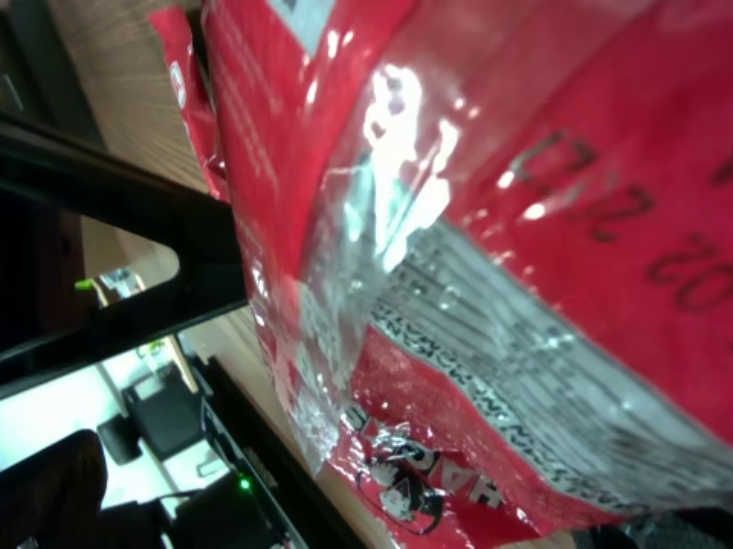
Which is closer: pixel [122, 321], pixel [234, 392]?
pixel [122, 321]
Please determine how far apart pixel [235, 247] and pixel [645, 522] are.
7.9 centimetres
Tell me the distance from the viewpoint to pixel [629, 525].
7.7 centimetres
